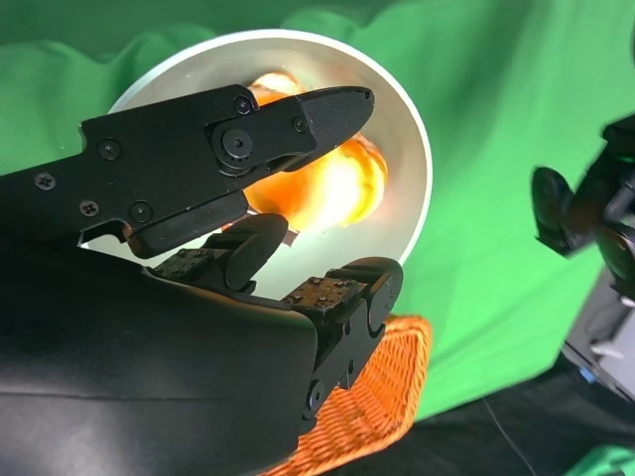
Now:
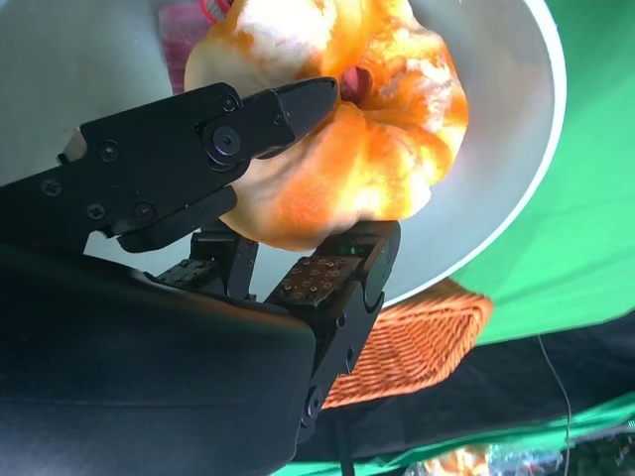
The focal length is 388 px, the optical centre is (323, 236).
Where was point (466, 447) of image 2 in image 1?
out of view
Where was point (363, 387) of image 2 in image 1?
[336, 450]
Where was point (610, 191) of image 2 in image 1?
[497, 241]
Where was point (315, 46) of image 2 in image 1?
hidden
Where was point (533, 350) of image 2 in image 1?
[490, 430]
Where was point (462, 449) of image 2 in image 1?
out of view
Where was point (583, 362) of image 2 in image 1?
[538, 433]
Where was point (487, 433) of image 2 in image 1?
out of view
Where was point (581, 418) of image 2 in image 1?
out of view
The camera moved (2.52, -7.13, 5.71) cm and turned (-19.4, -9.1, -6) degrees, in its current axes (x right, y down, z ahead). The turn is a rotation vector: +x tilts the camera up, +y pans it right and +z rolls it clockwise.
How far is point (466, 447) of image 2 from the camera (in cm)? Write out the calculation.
Match in image 1: out of view, so can't triangulate
Depth ≈ 79.2 cm
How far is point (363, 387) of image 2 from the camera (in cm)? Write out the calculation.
Match in image 1: (336, 450)
Lens distortion: small
Without the rotation = (336, 450) rotated by (19.4, 9.1, 6) degrees = (380, 306)
Disparity in y = 306 − 387 = -81 px
Pixels from centre = 306 − 236 = 70 px
Depth = (focal length × move down − pixels from centre × move ahead) ÷ disparity = (388 × (-7.13) − 70 × 5.71) ÷ (-81) = (-2766.44 − 399.7) ÷ (-81) = -3166.14 ÷ (-81) = 39.1 cm
